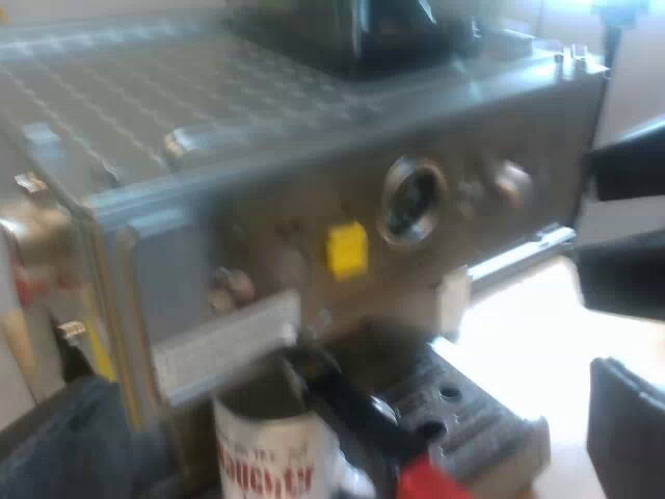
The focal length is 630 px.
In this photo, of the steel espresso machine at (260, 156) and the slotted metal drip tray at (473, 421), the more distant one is the slotted metal drip tray.
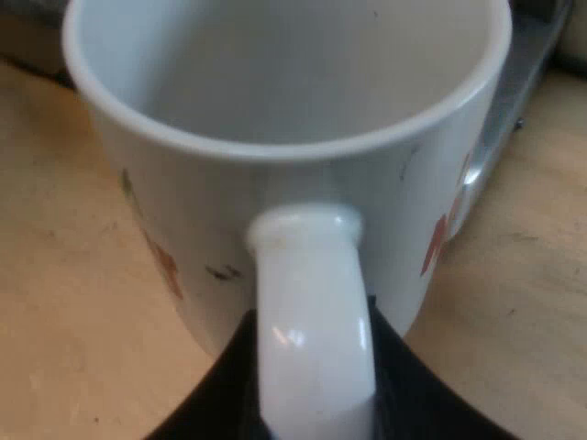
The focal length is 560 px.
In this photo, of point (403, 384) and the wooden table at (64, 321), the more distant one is the wooden table at (64, 321).
